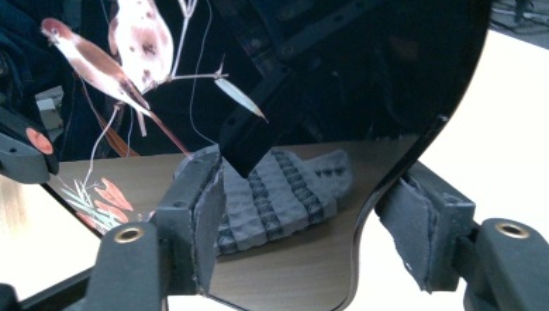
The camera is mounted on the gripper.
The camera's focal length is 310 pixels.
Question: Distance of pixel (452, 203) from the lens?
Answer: 0.069 metres

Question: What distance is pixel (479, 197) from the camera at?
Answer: 0.225 metres

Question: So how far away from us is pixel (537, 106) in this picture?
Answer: 0.275 metres

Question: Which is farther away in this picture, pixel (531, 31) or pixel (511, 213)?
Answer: Pixel (531, 31)

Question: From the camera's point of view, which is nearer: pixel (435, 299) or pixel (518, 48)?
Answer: Pixel (435, 299)

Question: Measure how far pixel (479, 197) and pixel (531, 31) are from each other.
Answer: 1.643 metres

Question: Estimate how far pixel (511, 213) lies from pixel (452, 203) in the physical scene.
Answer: 0.197 metres

